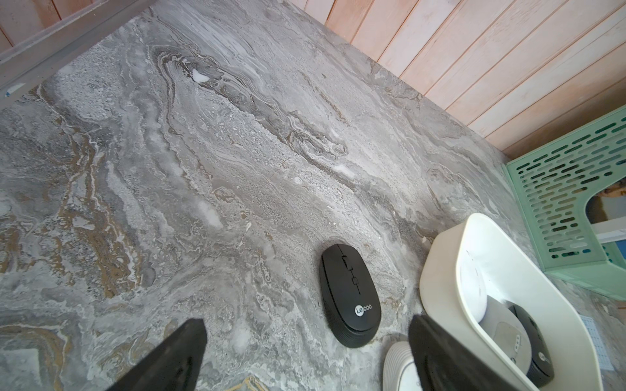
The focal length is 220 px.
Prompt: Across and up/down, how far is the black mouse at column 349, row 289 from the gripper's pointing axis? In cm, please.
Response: 4.1 centimeters to the right and 8.4 centimeters down

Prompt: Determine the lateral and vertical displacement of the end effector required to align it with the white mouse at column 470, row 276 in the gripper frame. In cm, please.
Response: 21.4 centimeters to the right and 12.5 centimeters down

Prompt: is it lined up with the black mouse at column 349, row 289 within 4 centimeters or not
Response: nope

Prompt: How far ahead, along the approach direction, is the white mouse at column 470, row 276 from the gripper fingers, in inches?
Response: 6.0 inches

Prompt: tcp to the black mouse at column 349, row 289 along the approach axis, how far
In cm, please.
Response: 9.4 centimeters

